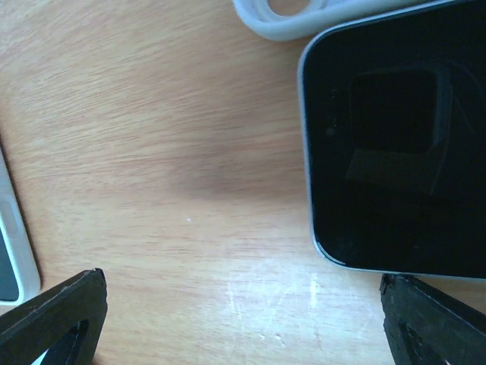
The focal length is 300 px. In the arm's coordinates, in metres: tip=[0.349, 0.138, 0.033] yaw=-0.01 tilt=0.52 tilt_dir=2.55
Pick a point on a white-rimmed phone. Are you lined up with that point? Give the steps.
White-rimmed phone: at (19, 274)
Spot straight below the gripper: (267, 260)
Error right in the picture ≈ -0.150 m
Error up in the picture ≈ -0.034 m
Picture right, in the arm's axes = (cos(yaw), sin(yaw)) = (cos(-0.01), sin(-0.01)) = (1.000, -0.010)
Picture up, in the arm's axes = (-sin(yaw), cos(yaw)) = (0.010, 1.000)
Move = error right × picture right + error up × picture up = -0.150 × (1.000, -0.010) + (-0.034) × (0.010, 1.000) = (-0.150, -0.033) m
Goal = tip + move = (0.349, 0.138) + (-0.150, -0.033) = (0.199, 0.105) m
Length of the move = √((-0.150)² + (-0.033)²) = 0.154 m
Lined up (within 0.02 m)? 0.154 ≥ 0.02, so no
